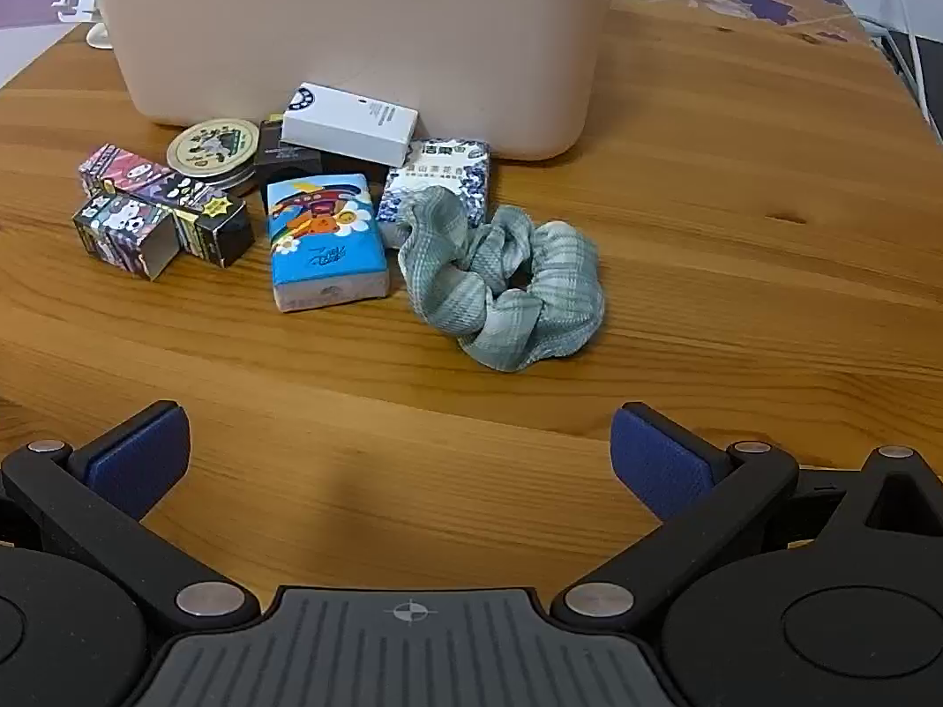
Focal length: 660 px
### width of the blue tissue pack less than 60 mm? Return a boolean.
True

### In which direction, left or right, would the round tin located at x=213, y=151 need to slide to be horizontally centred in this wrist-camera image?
Right

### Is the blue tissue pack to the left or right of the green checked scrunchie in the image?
Left

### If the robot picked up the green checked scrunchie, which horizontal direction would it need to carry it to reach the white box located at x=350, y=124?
Left

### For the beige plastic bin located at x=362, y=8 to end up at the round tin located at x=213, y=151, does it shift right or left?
Left

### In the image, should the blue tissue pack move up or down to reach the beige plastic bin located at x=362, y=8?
Up

